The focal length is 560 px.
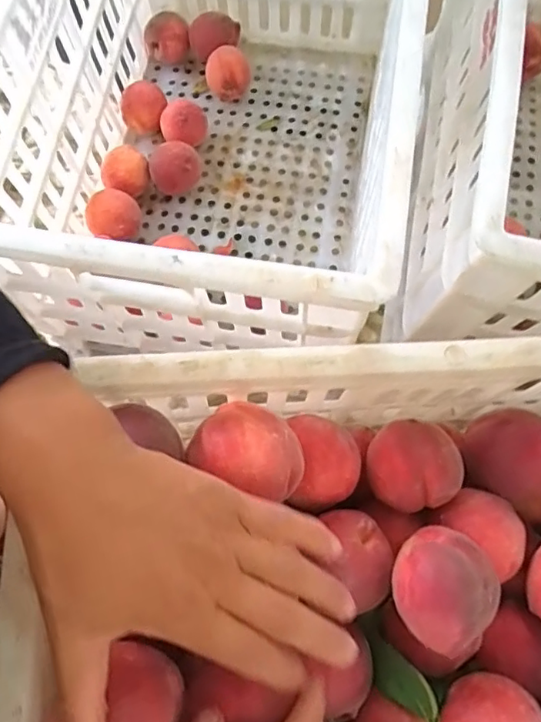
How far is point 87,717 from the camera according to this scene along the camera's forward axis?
0.243 metres

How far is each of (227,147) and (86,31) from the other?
202mm

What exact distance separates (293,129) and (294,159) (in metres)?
0.045

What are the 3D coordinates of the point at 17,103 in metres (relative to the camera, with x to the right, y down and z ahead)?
(-0.223, -0.226, 0.486)

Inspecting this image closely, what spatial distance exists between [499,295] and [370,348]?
0.148 meters

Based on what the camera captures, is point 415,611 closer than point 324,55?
Yes

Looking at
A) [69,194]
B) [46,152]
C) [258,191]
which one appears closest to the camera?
[46,152]

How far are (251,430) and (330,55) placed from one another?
622 millimetres

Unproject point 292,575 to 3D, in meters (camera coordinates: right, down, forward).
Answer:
(0.010, 0.104, 0.274)

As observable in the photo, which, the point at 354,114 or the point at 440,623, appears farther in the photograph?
the point at 354,114

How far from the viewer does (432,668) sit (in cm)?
38.6

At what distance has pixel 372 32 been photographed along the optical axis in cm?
71.5

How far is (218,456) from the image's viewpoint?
33.1 cm

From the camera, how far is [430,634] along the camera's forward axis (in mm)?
331

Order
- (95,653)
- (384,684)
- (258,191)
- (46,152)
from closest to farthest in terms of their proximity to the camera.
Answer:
(95,653)
(384,684)
(46,152)
(258,191)

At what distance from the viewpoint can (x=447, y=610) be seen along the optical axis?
32.8 cm

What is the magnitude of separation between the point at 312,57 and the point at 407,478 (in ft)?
2.020

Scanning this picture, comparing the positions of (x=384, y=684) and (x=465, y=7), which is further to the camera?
(x=465, y=7)

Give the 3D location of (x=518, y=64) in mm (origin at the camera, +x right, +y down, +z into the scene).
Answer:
(175, -210, 394)

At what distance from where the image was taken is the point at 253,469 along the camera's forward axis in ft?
1.078

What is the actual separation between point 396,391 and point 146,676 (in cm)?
21.7

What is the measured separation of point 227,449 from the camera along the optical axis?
33.1 centimetres

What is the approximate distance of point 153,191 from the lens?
685mm
